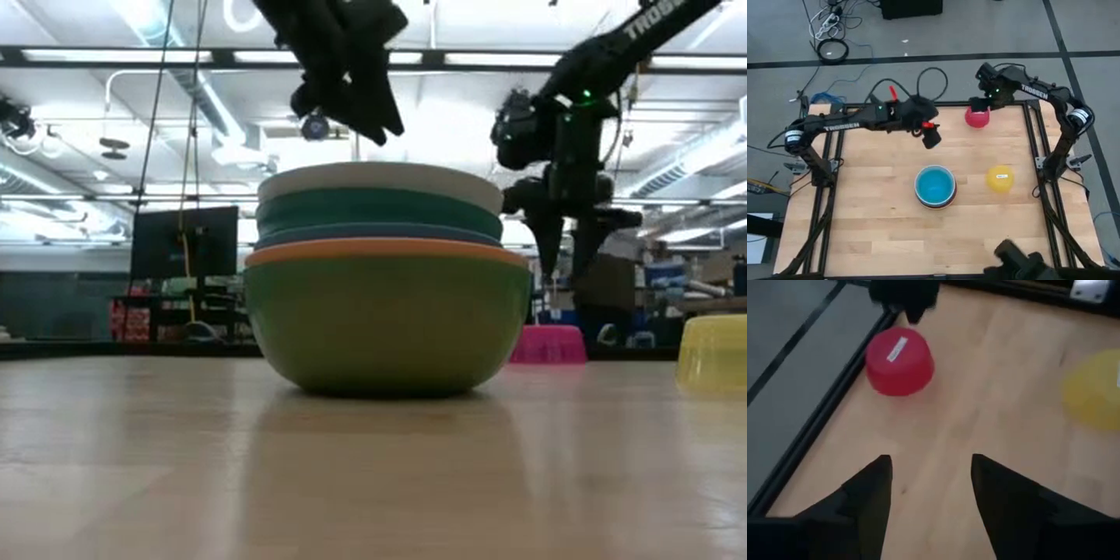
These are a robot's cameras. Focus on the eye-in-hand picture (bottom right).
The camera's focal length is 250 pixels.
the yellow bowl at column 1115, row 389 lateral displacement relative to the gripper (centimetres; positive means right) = 25.6
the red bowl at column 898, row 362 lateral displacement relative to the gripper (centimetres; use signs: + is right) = -2.9
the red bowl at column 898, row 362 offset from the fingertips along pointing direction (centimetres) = 30.1
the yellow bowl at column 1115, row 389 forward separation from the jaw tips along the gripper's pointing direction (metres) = 0.223
